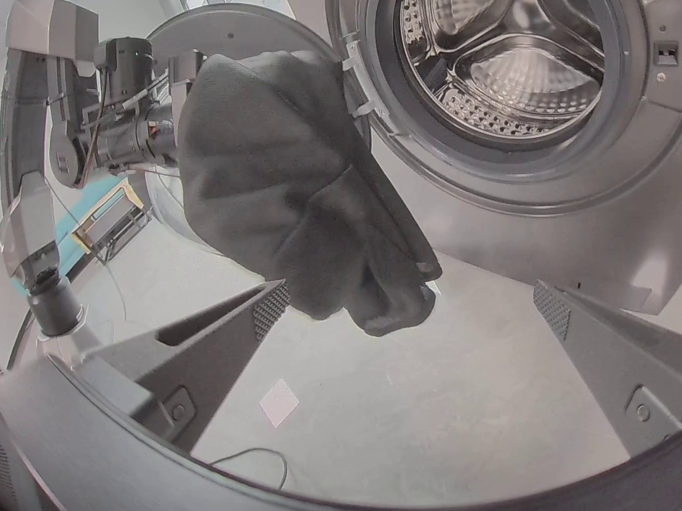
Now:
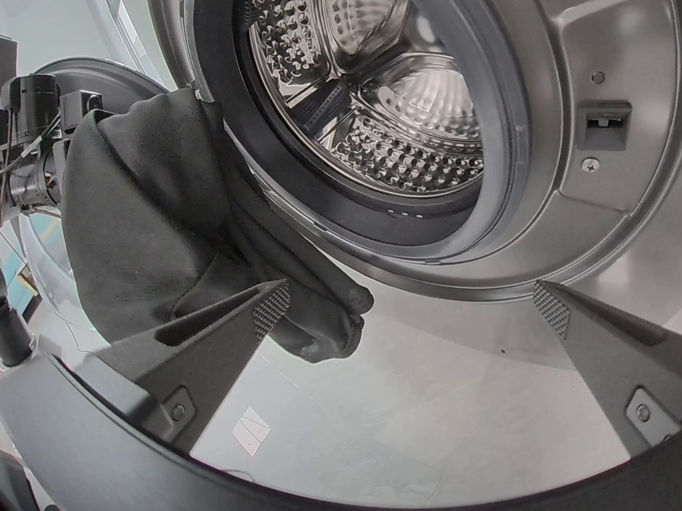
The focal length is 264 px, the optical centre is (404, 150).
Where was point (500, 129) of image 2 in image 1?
[617, 53]
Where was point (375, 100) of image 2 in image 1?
[467, 75]
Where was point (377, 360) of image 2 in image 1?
[459, 302]
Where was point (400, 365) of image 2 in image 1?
[480, 309]
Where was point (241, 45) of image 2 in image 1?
[394, 11]
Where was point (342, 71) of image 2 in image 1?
[440, 49]
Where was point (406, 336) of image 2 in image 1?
[484, 284]
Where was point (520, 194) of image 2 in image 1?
[623, 99]
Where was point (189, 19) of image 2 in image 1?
out of view
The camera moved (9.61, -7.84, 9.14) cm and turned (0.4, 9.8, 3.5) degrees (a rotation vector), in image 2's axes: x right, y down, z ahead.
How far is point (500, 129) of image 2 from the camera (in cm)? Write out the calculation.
Match in image 1: (617, 53)
Lens distortion: too large to triangulate
Depth ≈ 11.2 cm
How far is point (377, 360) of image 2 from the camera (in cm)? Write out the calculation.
Match in image 1: (459, 302)
Lens distortion: too large to triangulate
Depth ≈ 41.9 cm
